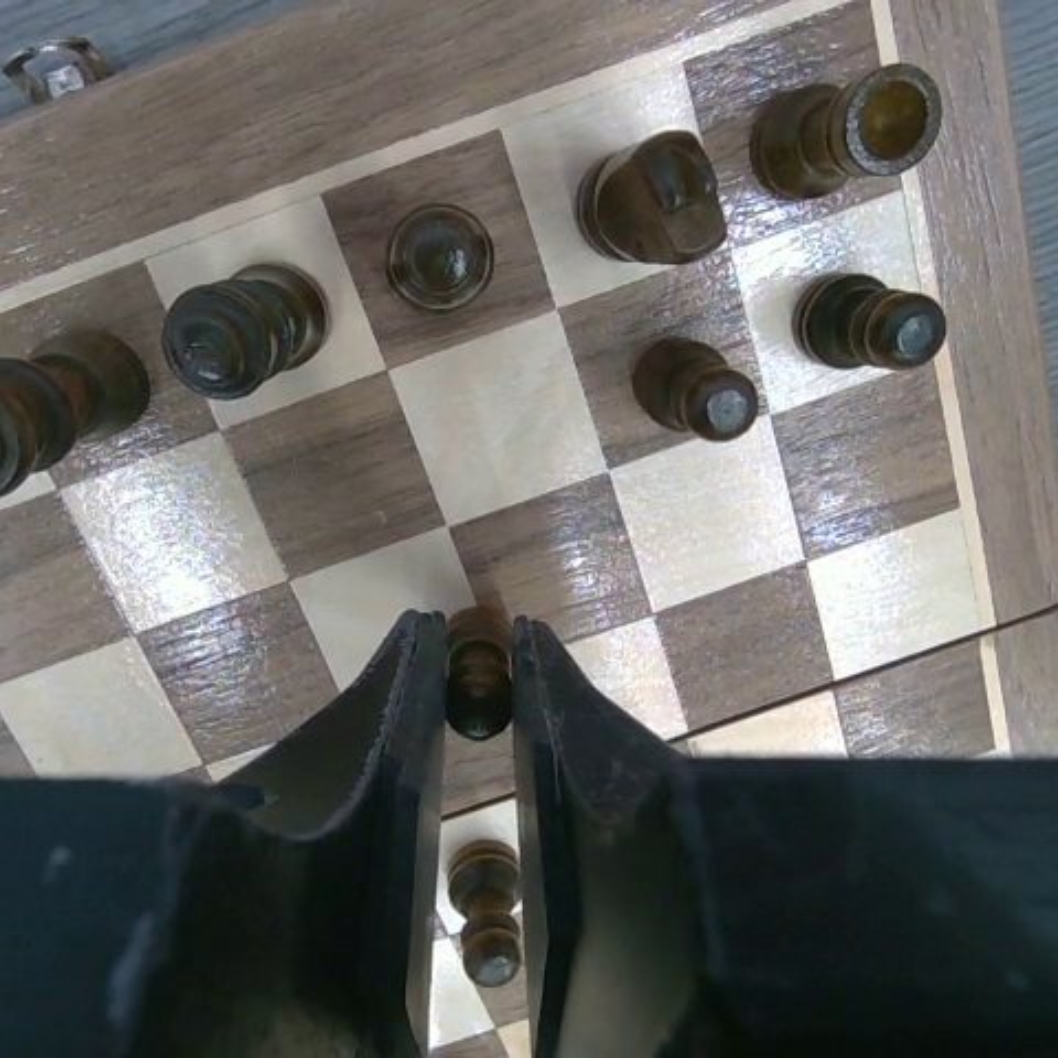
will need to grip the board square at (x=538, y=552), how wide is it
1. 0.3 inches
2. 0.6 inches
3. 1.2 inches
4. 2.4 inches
3
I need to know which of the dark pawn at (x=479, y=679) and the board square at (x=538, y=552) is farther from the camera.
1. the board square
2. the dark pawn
1
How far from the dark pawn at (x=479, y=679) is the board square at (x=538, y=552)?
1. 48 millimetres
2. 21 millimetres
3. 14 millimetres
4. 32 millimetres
4
